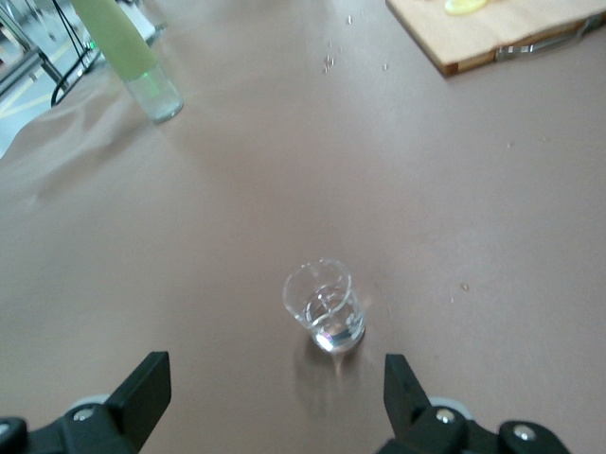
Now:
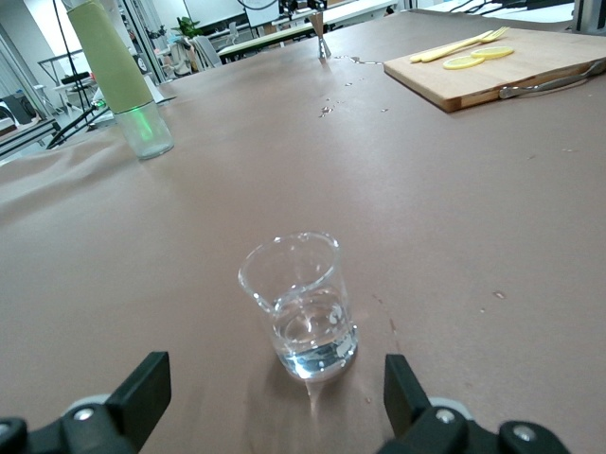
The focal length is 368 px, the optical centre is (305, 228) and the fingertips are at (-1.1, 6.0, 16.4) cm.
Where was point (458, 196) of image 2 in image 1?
[446, 186]
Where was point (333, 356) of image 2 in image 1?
[349, 339]
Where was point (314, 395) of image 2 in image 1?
[338, 363]
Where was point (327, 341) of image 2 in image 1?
[344, 329]
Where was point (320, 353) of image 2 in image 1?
[340, 337]
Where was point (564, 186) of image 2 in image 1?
[532, 182]
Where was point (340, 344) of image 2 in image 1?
[354, 332]
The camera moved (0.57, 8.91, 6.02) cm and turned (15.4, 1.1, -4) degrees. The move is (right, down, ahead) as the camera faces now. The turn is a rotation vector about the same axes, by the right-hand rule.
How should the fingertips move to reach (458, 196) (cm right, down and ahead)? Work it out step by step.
Match in image 1: (446, 186)
Lens distortion: small
Without the rotation = (446, 186) rotated by (-15.4, -1.1, 4) degrees = (438, 295)
Parallax in y = 295 - 196 = 99 px
Pixels from centre = 295 - 228 = 67 px
Depth = (focal length * move down - pixels from centre * move ahead) / parallax = (368 * 8.91 - 67 * 6.02) / 99 = (3278.88 - 403.34) / 99 = 2875.54 / 99 = 29.0 cm
Right of the camera = (x - centre x) * depth / focal length = (458 - 305) * 29.0 / 368 = 12.1 cm
Down from the camera = (y - centre y) * depth / focal length = (196 - 228) * 29.0 / 368 = -2.5 cm
Offset = (right, down, depth) - fingertips = (12.1, -2.5, 29.0) - (-1.1, 6.0, 16.4) = (13.2, -8.5, 12.6) cm
Between the fingers? no
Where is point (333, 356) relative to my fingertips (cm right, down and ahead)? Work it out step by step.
Match in image 1: (349, 339)
Lens distortion: small
Without the rotation = (349, 339) rotated by (-15.4, -1.1, 4) degrees = (335, 462)
Parallax in y = 462 - 356 = 106 px
Pixels from centre = 462 - 228 = 234 px
Depth = (focal length * move down - pixels from centre * move ahead) / parallax = (368 * 8.91 - 234 * 6.02) / 106 = (3278.88 - 1408.68) / 106 = 1870.2 / 106 = 17.6 cm
Right of the camera = (x - centre x) * depth / focal length = (333 - 305) * 17.6 / 368 = 1.3 cm
Down from the camera = (y - centre y) * depth / focal length = (356 - 228) * 17.6 / 368 = 6.1 cm
Offset = (right, down, depth) - fingertips = (1.3, 6.1, 17.6) - (-1.1, 6.0, 16.4) = (2.4, 0.1, 1.2) cm
Between the fingers? maybe
